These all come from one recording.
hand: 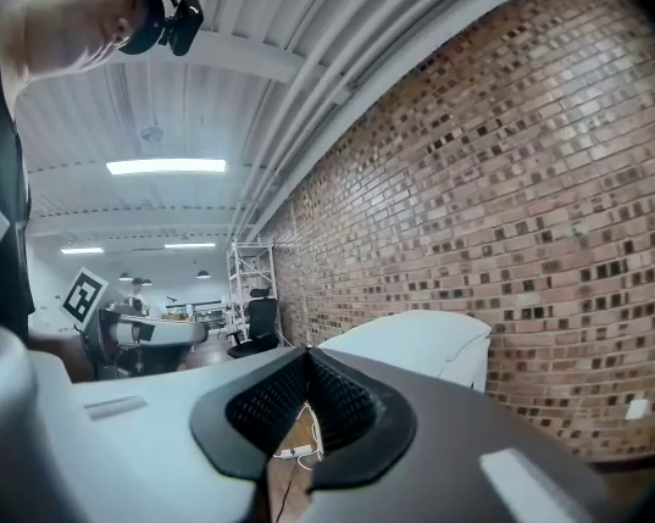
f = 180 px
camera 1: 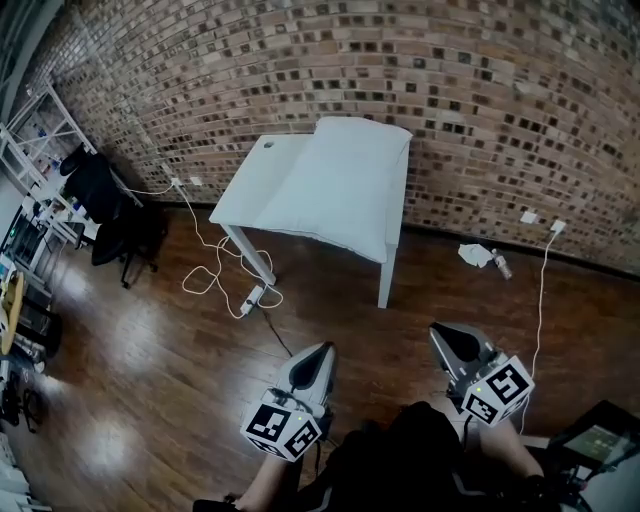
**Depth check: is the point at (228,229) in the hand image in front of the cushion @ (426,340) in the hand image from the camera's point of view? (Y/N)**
N

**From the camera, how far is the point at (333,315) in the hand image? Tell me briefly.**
Roughly 1.70 meters from the viewpoint.

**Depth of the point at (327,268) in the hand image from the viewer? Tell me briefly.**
It's roughly 1.75 meters from the lens.

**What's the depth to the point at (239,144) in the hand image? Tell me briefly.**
The point at (239,144) in the hand image sits about 1.94 meters away.

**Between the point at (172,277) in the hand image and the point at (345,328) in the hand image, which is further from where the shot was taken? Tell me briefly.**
The point at (172,277) in the hand image, I'd say.

